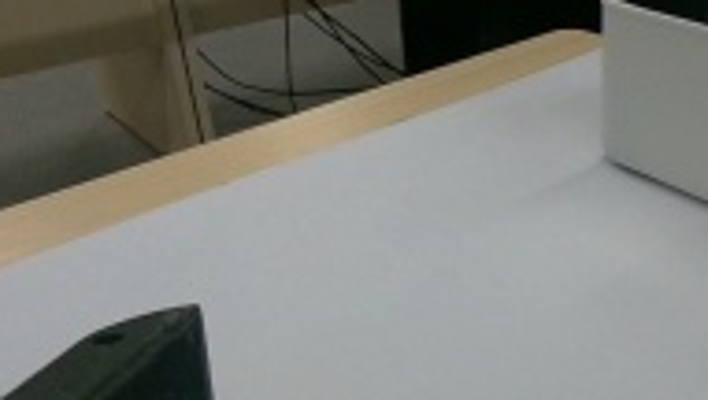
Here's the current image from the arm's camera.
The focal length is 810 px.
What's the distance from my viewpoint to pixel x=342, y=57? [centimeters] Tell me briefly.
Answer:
Pixel x=342, y=57 appears at a camera distance of 247.1 centimetres.
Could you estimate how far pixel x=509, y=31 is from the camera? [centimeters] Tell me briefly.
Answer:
Seen from the camera, pixel x=509, y=31 lies at a depth of 157.6 centimetres.
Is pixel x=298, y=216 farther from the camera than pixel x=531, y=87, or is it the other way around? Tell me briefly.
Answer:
In this photo, of pixel x=298, y=216 and pixel x=531, y=87, the more distant one is pixel x=531, y=87.
